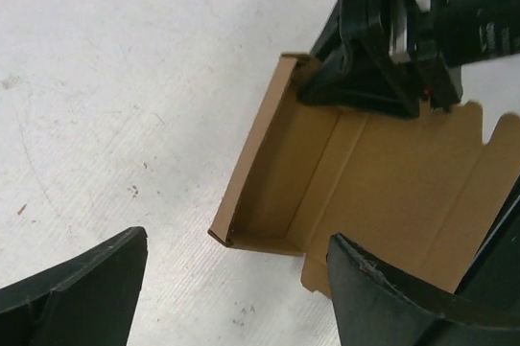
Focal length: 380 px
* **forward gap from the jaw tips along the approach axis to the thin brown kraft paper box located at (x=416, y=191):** 7.7 centimetres
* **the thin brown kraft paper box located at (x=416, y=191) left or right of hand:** Right
